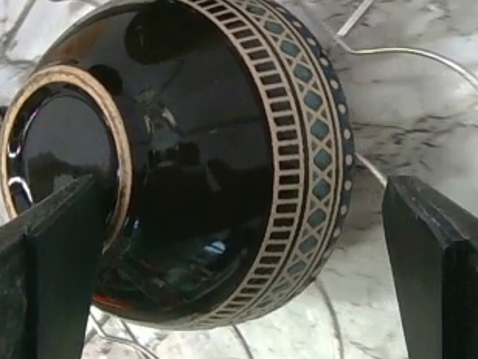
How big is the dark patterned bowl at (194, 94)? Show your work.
Actual size ≈ 9.5 cm
Edges: (71, 28), (311, 281)
Size in pixels = √((311 - 71)² + (281 - 28)²) = 349 px
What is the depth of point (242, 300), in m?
0.15
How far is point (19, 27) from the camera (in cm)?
34.6
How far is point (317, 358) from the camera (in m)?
0.24
